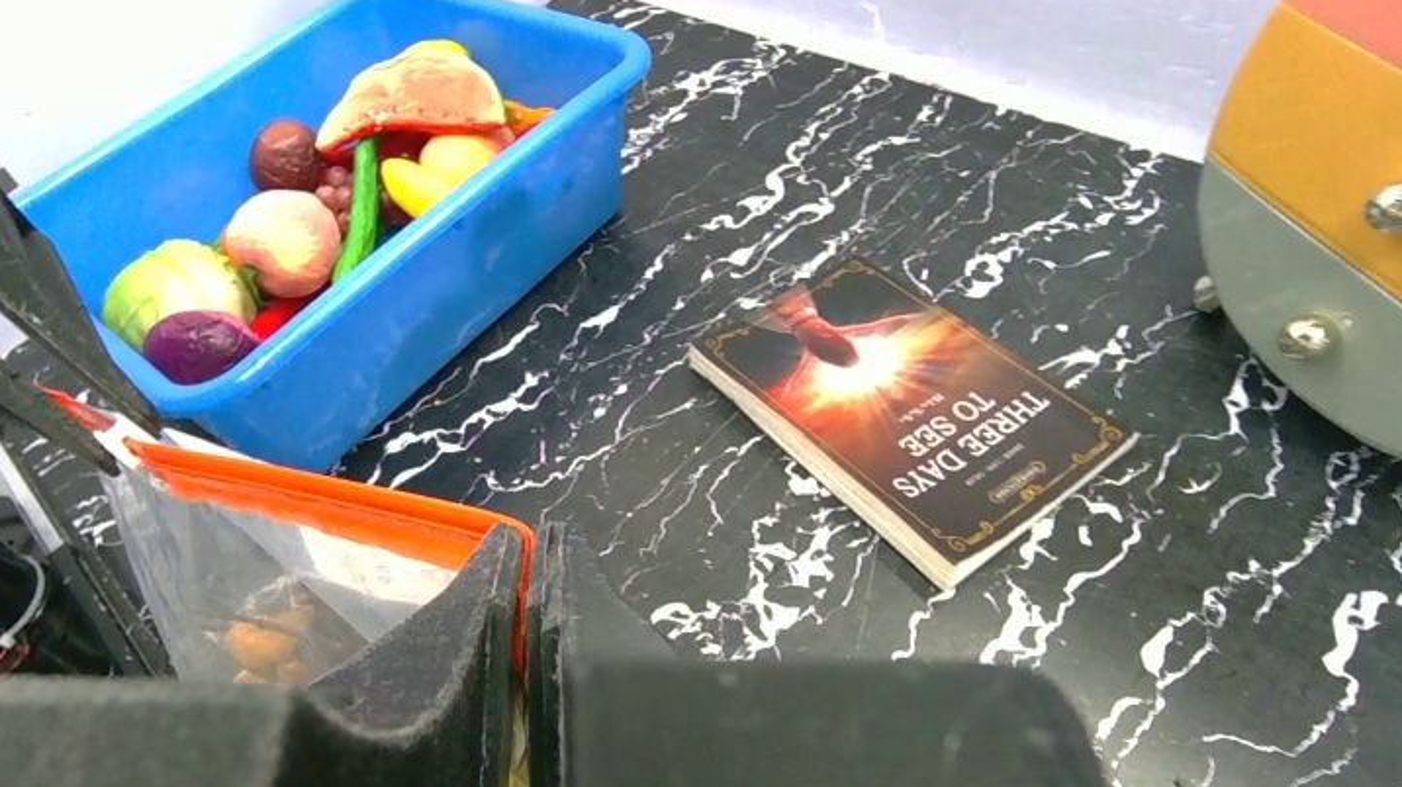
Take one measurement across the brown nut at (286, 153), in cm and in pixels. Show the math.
Physical size ≈ 5.1 cm
Opposite edges: (251, 152), (318, 155)
Size in the image = √((318 − 251)² + (155 − 152)²) = 67 px
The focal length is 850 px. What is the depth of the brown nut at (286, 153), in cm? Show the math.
Depth = focal length × physical size ÷ size in the image = 850 × 5.1 ÷ 67 = 64.7 cm
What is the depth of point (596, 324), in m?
0.58
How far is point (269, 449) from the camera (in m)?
0.49
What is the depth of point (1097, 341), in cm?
50.1
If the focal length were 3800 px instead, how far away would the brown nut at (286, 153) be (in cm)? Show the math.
Depth = focal length × physical size ÷ size in the image = 3800 × 5.1 ÷ 67 = 289.3 cm
